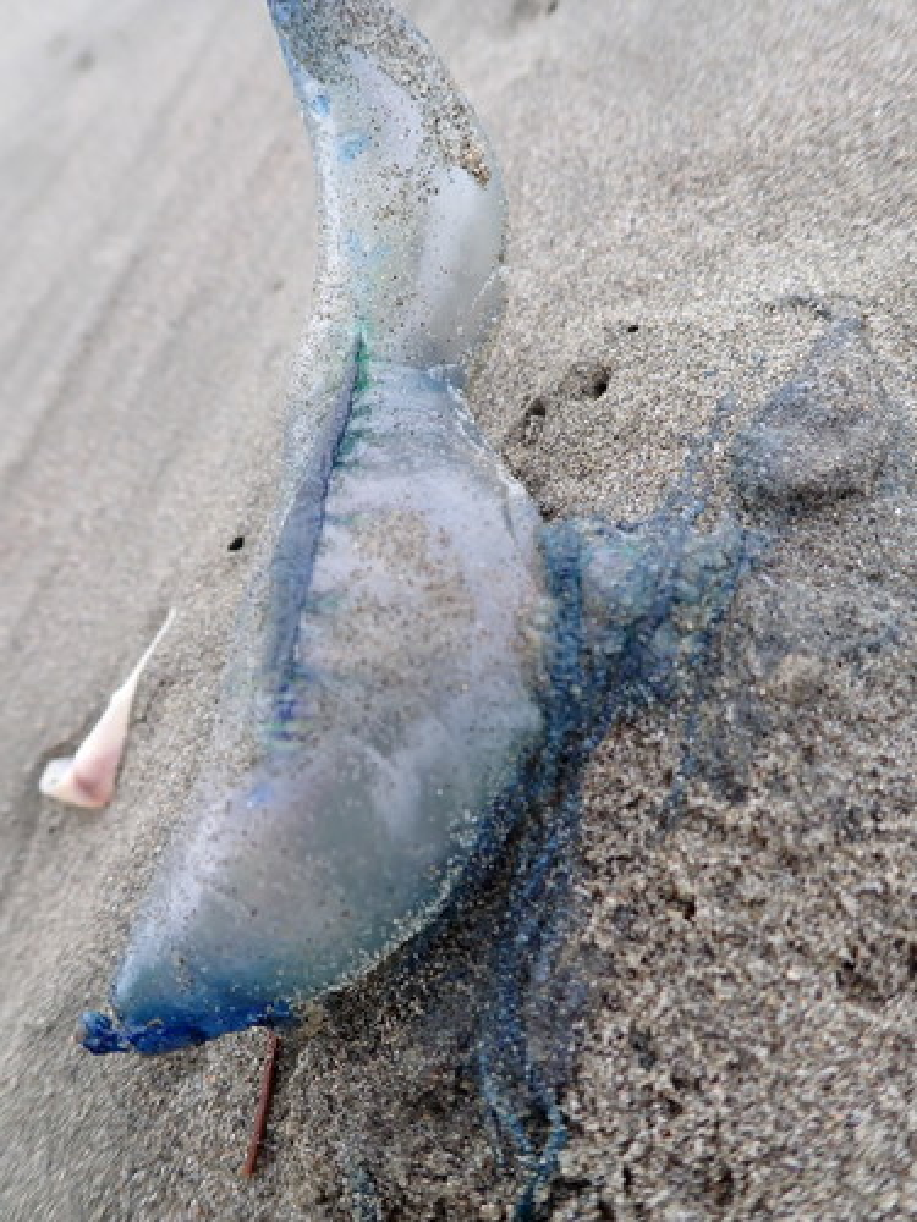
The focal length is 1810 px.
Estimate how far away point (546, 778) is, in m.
0.161
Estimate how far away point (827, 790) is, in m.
0.160
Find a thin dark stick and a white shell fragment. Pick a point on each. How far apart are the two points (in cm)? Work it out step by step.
Thin dark stick: at (262, 1103), depth ≈ 17.4 cm
White shell fragment: at (99, 746), depth ≈ 23.3 cm
Gap across the image ≈ 4.1 cm
Depth gap = 23.3 - 17.4 = 5.9 cm
Distance = sqrt(gap across the image^2 + depth gap^2) = sqrt(4.1^2 + 5.9^2) = 7.2 cm
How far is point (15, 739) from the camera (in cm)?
25.2
